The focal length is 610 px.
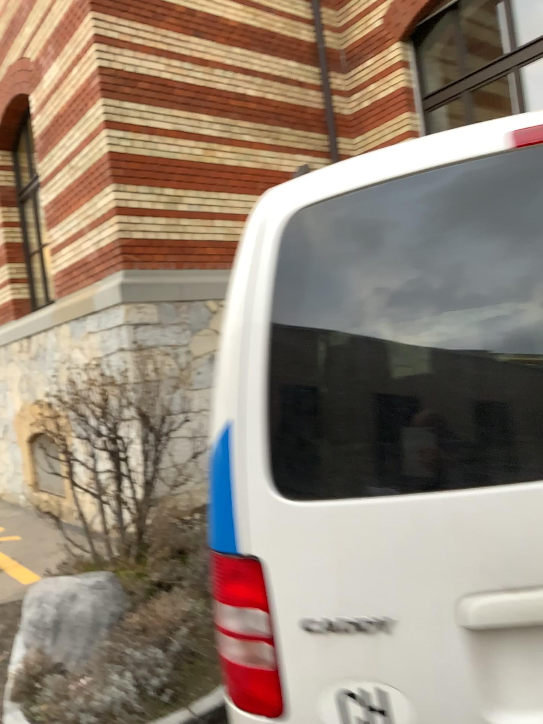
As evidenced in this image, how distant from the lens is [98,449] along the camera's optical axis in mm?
3660

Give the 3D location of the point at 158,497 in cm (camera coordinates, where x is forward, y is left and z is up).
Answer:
(416, 77, -99)

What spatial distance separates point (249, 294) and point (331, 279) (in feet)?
0.57

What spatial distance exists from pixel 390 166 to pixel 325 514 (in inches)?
26.3

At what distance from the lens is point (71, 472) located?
3748 mm

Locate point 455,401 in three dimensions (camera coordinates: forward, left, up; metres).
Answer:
(1.02, -0.31, -0.08)

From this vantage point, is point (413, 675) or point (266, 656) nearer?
point (413, 675)

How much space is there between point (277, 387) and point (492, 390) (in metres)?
0.38

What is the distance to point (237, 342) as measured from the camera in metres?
1.21

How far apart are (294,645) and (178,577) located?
278 cm

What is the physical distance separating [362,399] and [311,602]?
0.37 meters

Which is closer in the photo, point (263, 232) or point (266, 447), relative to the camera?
point (266, 447)

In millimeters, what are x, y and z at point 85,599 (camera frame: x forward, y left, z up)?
(3115, 951, -1259)

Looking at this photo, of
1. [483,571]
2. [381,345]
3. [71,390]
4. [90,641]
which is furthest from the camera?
[71,390]

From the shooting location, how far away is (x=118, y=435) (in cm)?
368

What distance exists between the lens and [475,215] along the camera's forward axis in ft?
3.59

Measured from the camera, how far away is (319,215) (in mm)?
1195

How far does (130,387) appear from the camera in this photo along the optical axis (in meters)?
3.71

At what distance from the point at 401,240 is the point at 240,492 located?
0.56 m

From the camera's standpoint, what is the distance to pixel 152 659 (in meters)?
2.75

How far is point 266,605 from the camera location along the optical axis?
1119 mm

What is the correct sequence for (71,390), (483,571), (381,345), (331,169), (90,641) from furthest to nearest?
1. (71,390)
2. (90,641)
3. (331,169)
4. (381,345)
5. (483,571)
